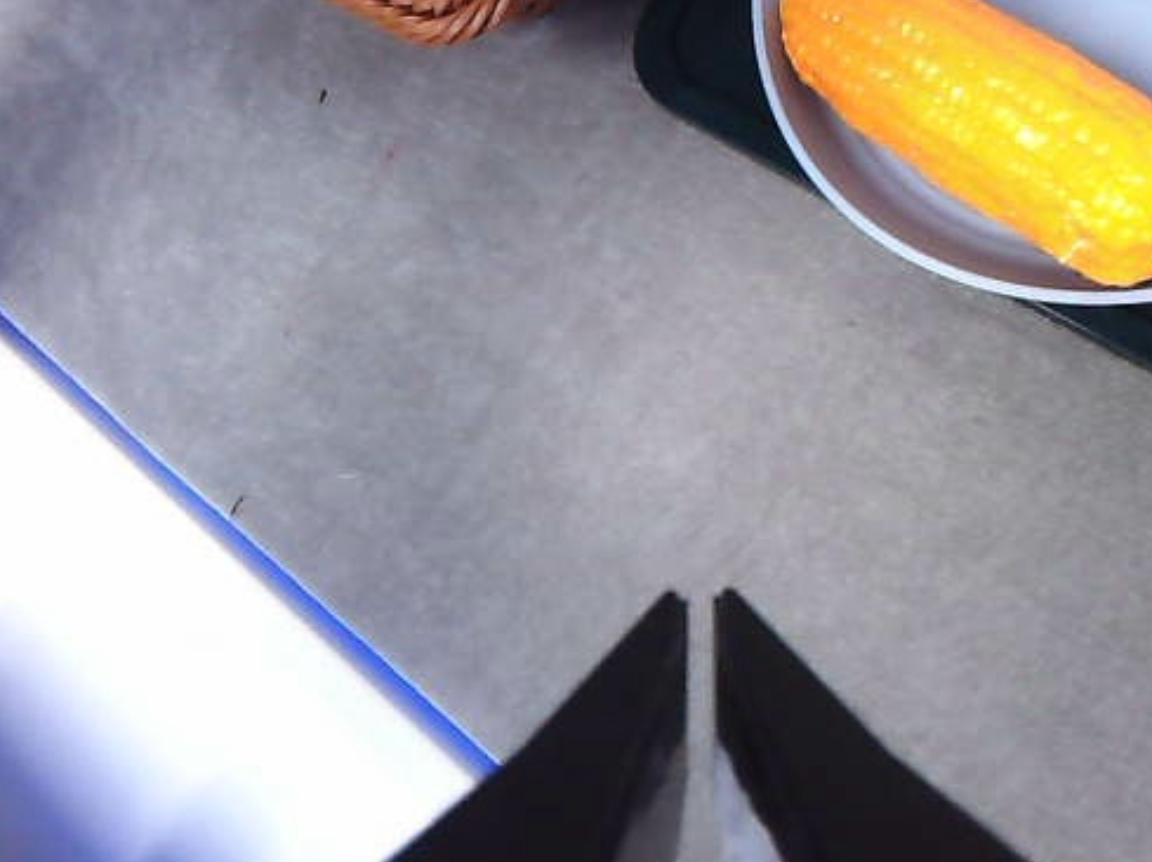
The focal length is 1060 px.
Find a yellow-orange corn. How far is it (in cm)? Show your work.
Position in the image: (1030, 133)
Endpoints: (951, 192), (1047, 36)
Span in the image = sqrt((1047 - 951)**2 + (192 - 36)**2) = 183 px
Real span ~ 4.6 cm
Depth = focal length * real span / span in the image = 1060 * 4.6 / 183 = 26.6 cm
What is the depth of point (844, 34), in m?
0.294
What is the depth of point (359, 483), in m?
0.380
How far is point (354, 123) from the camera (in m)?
0.411
